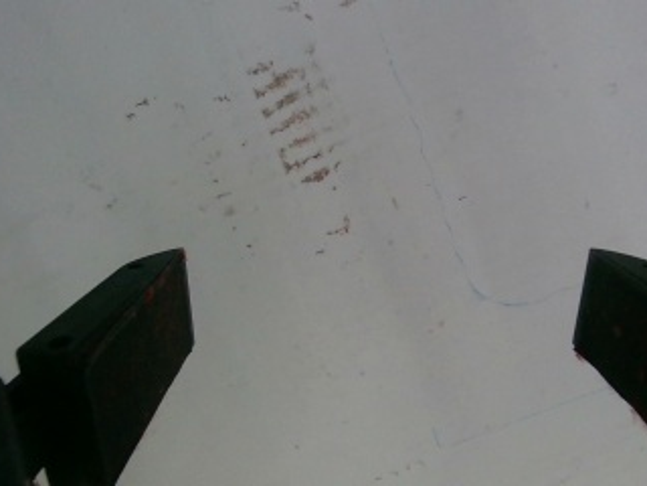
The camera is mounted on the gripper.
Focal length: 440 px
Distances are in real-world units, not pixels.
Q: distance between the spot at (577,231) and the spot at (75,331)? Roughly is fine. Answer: 25 centimetres
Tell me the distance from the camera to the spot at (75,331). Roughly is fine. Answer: 6 centimetres
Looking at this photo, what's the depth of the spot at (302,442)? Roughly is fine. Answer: 27 centimetres
